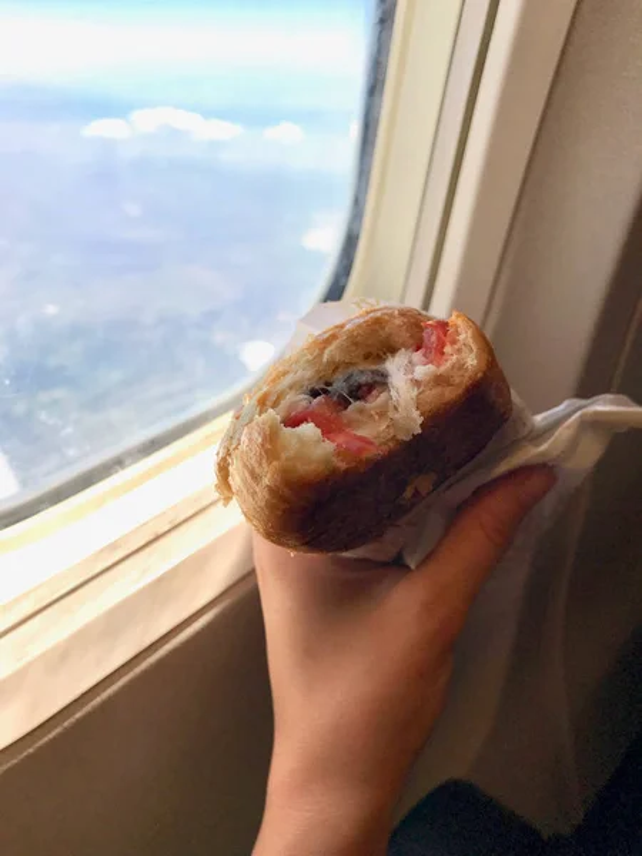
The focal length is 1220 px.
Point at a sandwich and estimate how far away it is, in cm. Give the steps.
Pixel: (360, 427)
Edge pixels: (240, 507), (488, 344)
Size in pixels = sqrt((488 - 240)^2 + (507 - 344)^2) = 297 px
Real size: about 10.0 cm
Distance = focal length * real size / size in pixels = 1220 * 10.0 / 297 = 41.1 cm
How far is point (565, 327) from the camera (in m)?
0.550
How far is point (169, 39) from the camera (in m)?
0.513
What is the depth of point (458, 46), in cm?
50.1
